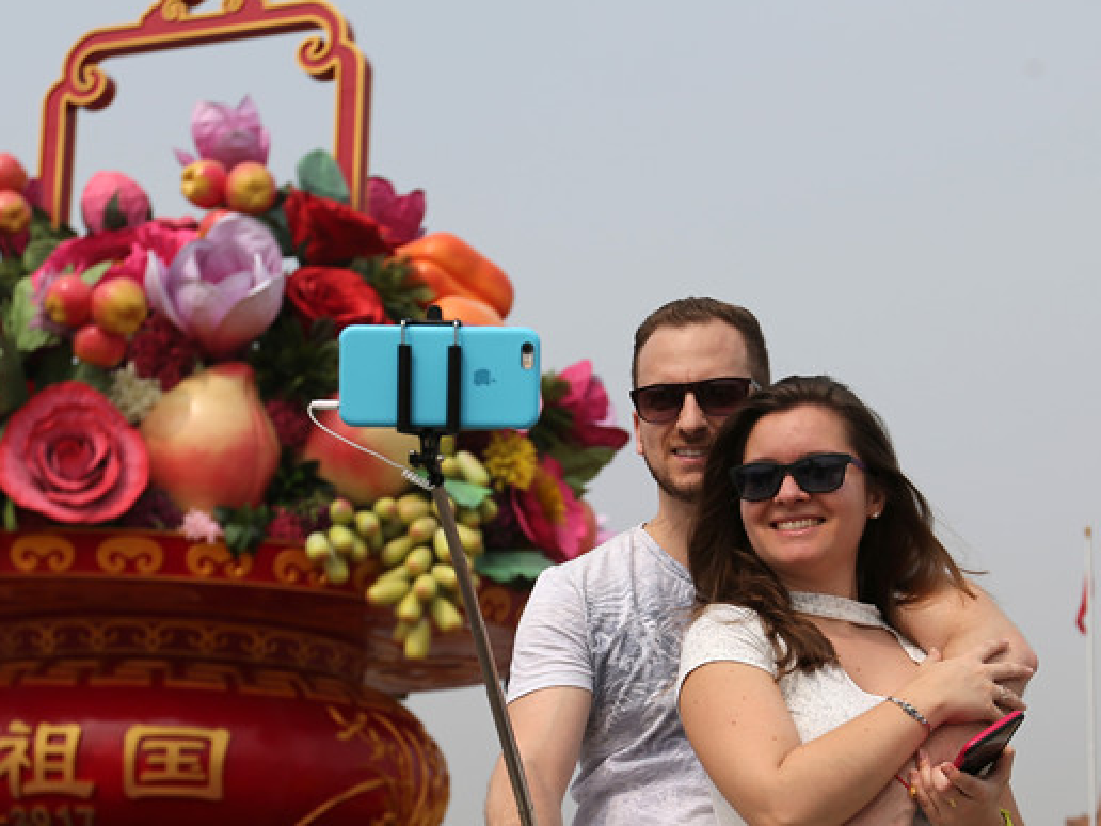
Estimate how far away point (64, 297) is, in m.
8.875
